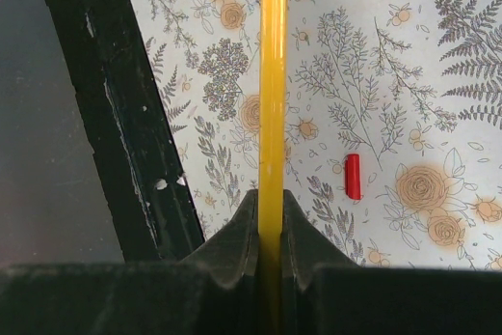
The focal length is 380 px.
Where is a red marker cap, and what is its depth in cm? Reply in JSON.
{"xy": [353, 161], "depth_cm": 34.9}
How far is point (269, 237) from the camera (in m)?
0.100
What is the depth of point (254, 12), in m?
0.382
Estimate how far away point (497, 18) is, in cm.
30.5
